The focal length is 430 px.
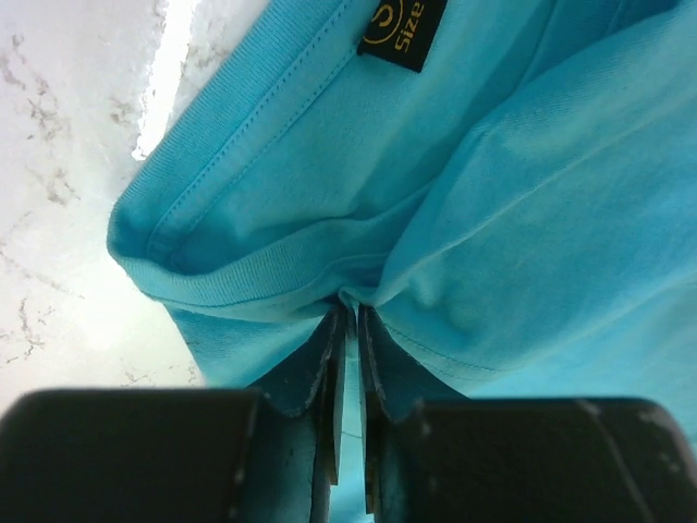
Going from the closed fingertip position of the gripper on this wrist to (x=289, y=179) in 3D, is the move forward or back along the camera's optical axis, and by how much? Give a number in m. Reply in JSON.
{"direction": "back", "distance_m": 0.025}

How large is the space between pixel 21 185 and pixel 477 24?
132mm

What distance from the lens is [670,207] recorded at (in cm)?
14.0

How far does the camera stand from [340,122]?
0.382ft

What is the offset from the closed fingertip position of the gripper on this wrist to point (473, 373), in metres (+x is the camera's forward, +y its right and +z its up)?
(0.006, 0.045, -0.021)

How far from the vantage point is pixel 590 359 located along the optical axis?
20.3 centimetres

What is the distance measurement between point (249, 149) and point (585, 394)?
207mm

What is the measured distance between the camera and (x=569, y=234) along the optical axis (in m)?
0.14

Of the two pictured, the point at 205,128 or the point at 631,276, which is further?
the point at 631,276

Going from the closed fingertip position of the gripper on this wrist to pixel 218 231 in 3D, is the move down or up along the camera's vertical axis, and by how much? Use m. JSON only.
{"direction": "up", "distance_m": 0.028}

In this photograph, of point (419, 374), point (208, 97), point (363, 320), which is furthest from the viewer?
point (363, 320)

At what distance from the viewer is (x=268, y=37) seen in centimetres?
10.3

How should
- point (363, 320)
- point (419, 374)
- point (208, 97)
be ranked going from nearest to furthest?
point (419, 374) → point (208, 97) → point (363, 320)

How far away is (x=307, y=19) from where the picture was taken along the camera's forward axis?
10.1cm

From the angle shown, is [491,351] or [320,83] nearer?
[320,83]

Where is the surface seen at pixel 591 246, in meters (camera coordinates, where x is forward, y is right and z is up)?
(0.145, 0.081, 0.006)

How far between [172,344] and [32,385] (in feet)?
0.20

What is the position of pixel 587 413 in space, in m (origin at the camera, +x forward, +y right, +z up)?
(0.033, 0.018, -0.012)

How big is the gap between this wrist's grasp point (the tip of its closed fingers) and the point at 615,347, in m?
0.14

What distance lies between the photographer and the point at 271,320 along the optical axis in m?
0.15

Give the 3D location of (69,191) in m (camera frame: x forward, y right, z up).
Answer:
(0.122, -0.083, 0.021)

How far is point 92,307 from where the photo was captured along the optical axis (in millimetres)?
149

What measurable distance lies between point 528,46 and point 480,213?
0.153ft

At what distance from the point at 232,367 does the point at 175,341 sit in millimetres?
24

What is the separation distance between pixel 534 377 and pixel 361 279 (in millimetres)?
118

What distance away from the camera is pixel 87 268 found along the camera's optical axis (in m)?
0.14
